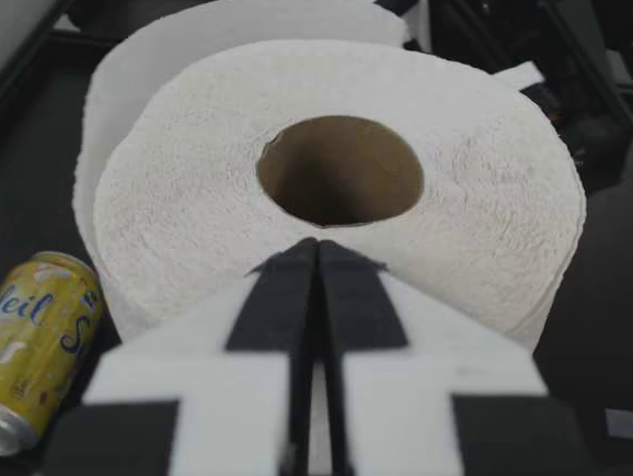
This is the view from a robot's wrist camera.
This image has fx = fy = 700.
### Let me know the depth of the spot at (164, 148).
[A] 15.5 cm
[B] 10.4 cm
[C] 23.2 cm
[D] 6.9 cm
[A] 15.5 cm

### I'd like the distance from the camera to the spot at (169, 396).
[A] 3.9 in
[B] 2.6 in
[B] 2.6 in

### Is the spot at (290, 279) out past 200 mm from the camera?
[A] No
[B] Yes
[A] No

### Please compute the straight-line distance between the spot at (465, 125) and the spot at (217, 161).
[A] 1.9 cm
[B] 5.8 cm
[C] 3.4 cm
[B] 5.8 cm

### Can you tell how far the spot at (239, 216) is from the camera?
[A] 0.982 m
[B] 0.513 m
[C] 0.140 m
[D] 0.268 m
[C] 0.140 m

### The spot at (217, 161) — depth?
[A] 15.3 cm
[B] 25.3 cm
[A] 15.3 cm

